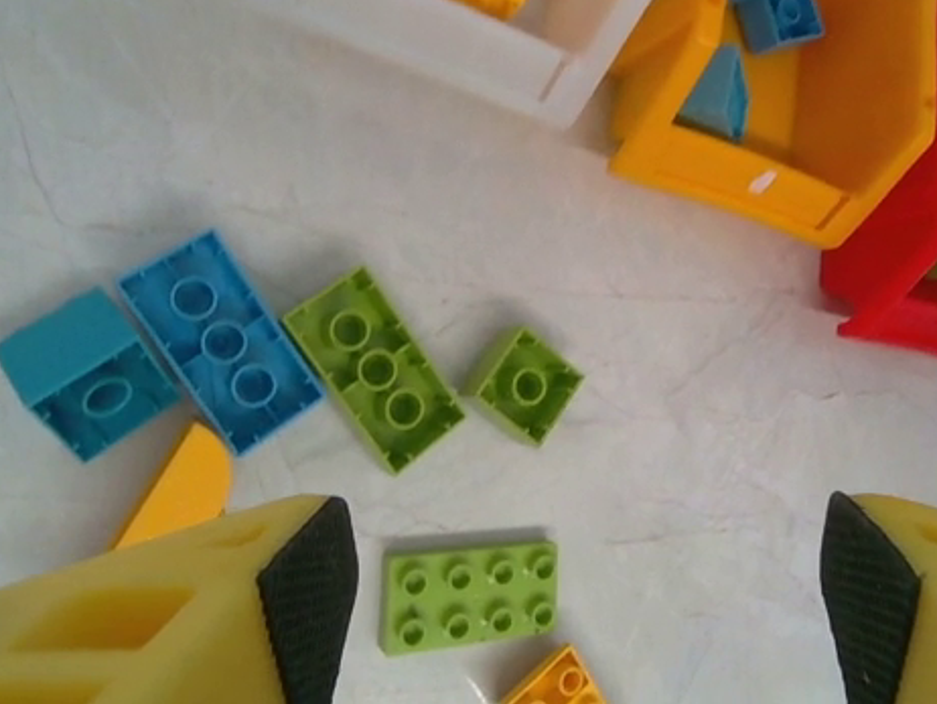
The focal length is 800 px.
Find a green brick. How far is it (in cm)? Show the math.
Pixel: (469, 595)
Endpoints: (382, 602), (557, 578)
Apparent span = √((557 − 382)² + (602 − 578)²) = 177 px
Physical span ≈ 6.4 cm
Distance from the camera = focal length × physical span ÷ apparent span = 800 × 6.4 ÷ 177 = 28.9 cm
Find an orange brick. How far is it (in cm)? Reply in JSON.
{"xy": [560, 686], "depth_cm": 27.6}
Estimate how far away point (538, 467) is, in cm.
30.7
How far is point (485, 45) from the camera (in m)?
0.275
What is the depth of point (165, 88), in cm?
26.2
